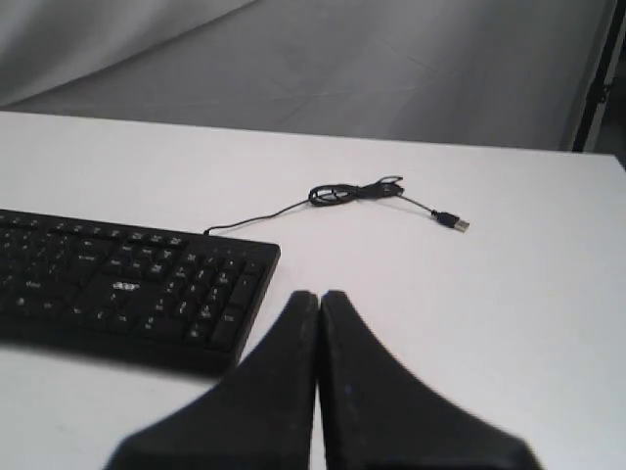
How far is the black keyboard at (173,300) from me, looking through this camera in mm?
395 mm.
